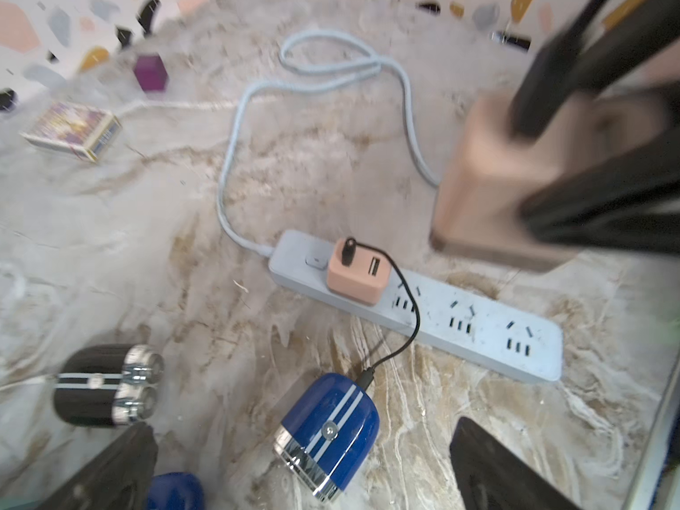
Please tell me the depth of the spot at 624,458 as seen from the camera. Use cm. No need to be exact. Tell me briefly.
The distance from the camera to the spot at 624,458 is 24 cm.
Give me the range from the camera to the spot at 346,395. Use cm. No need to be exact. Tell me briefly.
In camera coordinates, the spot at 346,395 has a depth of 20 cm.
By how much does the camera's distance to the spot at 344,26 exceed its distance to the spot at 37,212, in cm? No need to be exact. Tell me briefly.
In this image, the spot at 344,26 is behind the spot at 37,212 by roughly 19 cm.
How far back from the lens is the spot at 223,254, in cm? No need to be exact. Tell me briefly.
Looking through the camera, the spot at 223,254 is about 27 cm away.
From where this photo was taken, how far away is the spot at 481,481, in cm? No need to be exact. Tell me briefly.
The spot at 481,481 is at a depth of 8 cm.
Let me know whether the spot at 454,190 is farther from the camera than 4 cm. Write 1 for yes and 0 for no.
1
